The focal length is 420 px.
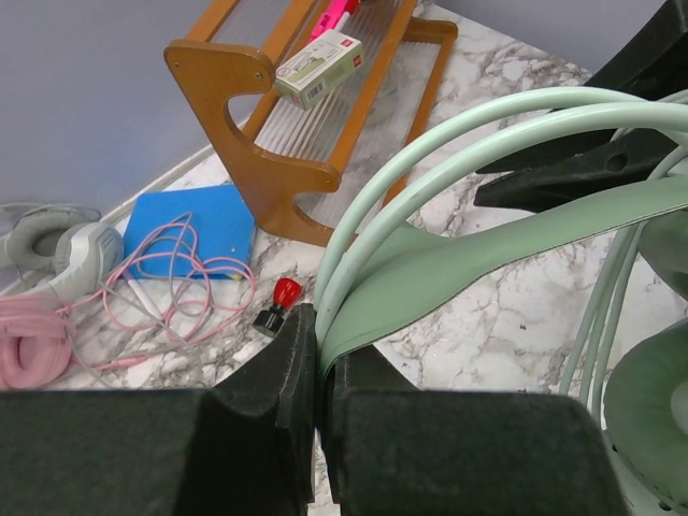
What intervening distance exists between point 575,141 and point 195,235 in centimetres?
53.1

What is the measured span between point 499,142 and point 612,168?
0.450 ft

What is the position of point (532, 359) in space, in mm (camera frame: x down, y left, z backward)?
(115, -220, -499)

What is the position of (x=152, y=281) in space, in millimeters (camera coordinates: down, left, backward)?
(26, 289, -620)

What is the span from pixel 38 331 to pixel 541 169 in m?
0.538

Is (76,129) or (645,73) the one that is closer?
(645,73)

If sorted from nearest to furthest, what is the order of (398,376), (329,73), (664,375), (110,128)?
(398,376), (664,375), (329,73), (110,128)

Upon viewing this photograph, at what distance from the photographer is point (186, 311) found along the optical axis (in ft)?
1.933

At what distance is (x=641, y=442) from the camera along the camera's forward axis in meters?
0.170

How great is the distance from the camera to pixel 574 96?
105 mm

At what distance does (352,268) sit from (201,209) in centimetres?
60.4

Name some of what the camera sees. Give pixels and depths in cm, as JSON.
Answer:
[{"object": "mint headphones", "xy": [484, 247], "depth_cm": 10.4}]

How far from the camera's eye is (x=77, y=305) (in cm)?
54.2

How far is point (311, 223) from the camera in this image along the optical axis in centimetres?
57.5

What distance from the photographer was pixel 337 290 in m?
0.109

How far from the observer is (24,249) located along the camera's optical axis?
605mm

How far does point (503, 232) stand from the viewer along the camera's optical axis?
107 millimetres

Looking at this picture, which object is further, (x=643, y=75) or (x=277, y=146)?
(x=277, y=146)
